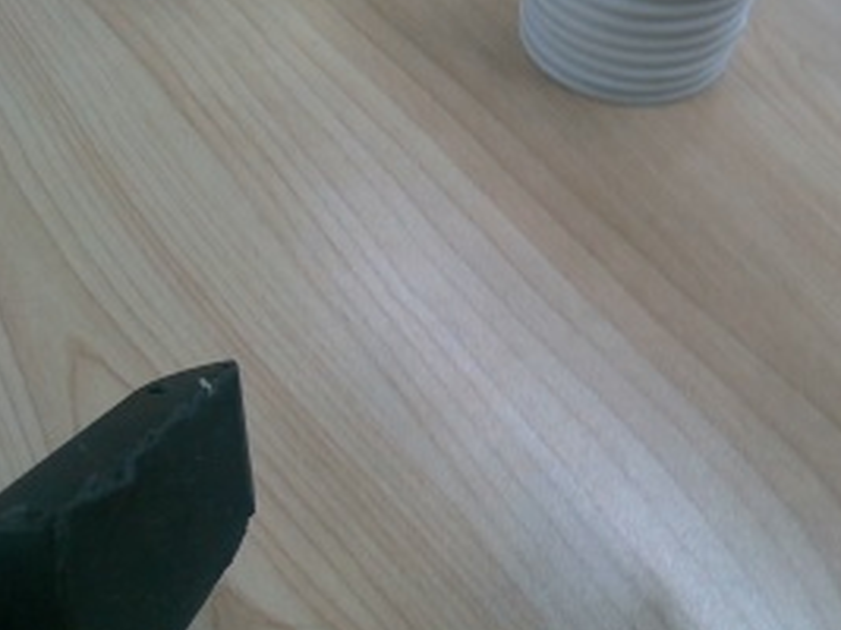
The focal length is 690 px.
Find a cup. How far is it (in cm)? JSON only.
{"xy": [628, 29], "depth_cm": 19.1}
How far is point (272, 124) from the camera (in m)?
0.204
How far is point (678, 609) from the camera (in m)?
0.144
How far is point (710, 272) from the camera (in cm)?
18.6
